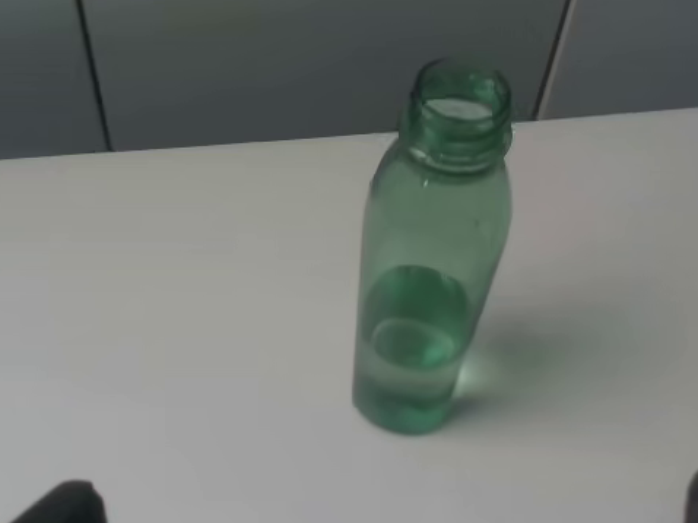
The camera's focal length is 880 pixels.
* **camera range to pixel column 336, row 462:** 45.1 cm
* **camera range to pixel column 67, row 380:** 47.4 cm
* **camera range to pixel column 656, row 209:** 59.8 cm
